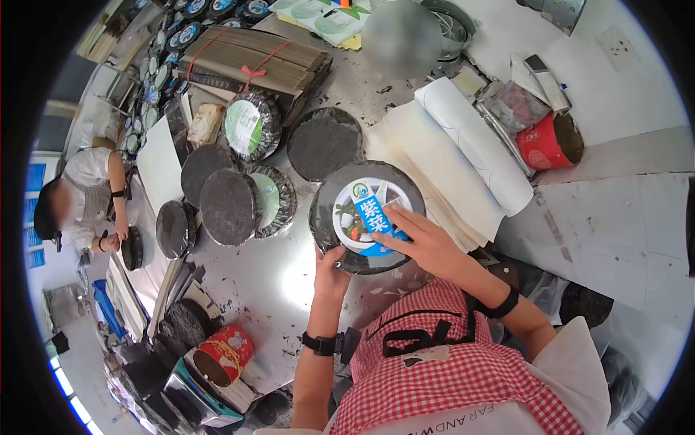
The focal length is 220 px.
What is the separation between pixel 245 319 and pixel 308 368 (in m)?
0.451

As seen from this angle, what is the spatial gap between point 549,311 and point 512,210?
469 mm

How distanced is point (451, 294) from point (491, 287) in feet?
0.575

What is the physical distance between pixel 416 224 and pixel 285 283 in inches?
17.87

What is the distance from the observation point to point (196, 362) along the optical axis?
1.653 ft

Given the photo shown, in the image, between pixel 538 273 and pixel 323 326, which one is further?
pixel 538 273

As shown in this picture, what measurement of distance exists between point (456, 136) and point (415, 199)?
281 millimetres

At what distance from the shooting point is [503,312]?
303mm

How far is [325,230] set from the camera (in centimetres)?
37.9

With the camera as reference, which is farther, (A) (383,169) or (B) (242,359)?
(B) (242,359)

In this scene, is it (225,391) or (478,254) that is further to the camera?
(478,254)

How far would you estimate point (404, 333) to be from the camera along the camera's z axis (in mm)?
342

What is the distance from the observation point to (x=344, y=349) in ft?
1.196

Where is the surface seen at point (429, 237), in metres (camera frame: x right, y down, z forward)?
(0.103, 0.016, 0.344)

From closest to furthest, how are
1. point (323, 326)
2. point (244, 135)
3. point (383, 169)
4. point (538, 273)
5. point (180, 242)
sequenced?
1. point (323, 326)
2. point (383, 169)
3. point (244, 135)
4. point (180, 242)
5. point (538, 273)

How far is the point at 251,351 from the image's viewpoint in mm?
632

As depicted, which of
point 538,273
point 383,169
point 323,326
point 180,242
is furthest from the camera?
point 538,273

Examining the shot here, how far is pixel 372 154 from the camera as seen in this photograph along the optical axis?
1.909 feet

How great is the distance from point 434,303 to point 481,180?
0.359 meters

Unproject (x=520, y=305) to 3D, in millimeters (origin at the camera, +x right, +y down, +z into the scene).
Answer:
(257, 128, 282)

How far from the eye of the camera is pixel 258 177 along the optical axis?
54.5 cm

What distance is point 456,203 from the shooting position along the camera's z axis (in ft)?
1.736

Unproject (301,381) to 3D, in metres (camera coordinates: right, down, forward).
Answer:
(-0.110, 0.274, 0.315)
